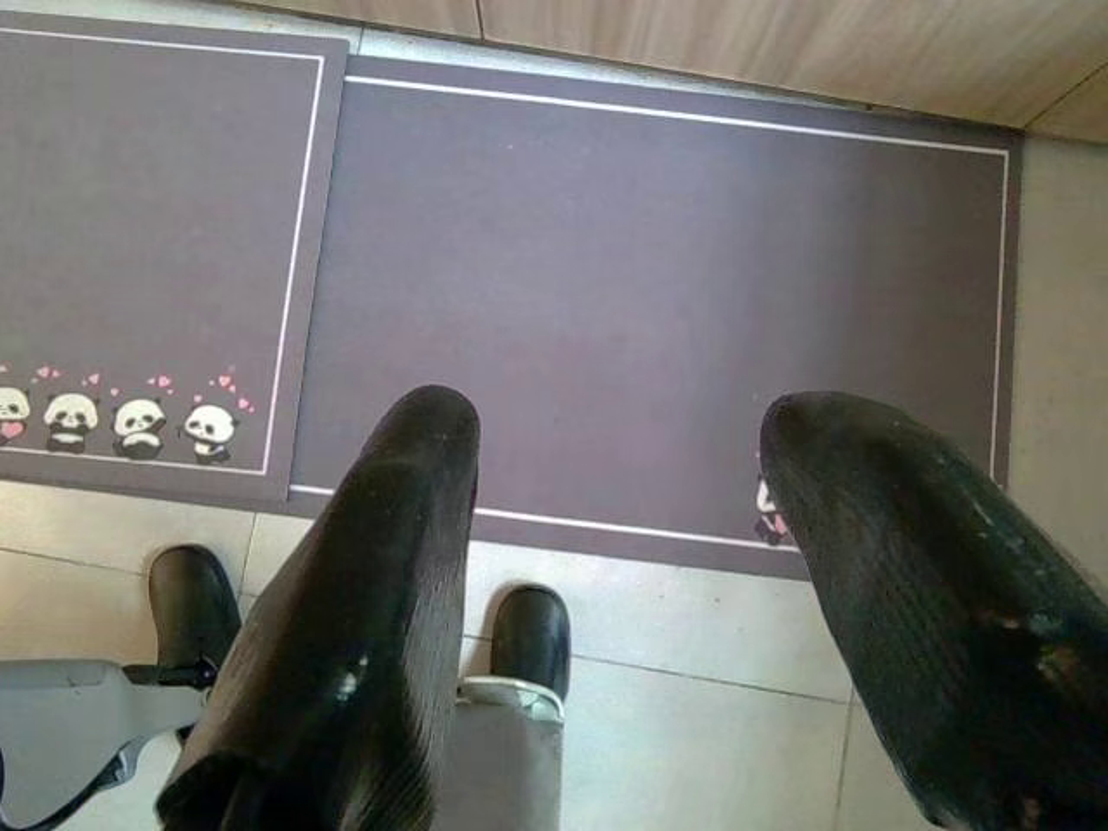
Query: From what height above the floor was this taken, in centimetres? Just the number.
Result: 64.8
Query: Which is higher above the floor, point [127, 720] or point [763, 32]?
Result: point [127, 720]
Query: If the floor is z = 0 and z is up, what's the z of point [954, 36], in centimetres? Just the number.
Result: 13.5
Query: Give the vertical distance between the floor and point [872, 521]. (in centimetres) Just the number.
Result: 57.5
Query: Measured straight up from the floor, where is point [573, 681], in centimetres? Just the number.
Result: 0.0
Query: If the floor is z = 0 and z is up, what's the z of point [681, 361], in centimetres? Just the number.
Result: 0.0
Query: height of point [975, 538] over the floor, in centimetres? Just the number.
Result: 58.6
